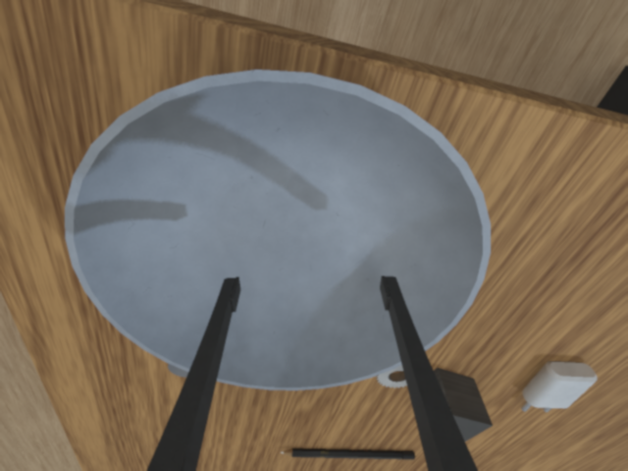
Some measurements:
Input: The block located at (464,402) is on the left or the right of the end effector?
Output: The block located at (464,402)? right.
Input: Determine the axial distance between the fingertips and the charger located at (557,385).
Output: It's 0.029 m.
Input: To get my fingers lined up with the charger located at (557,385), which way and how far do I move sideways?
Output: From here, 0.178 m right.
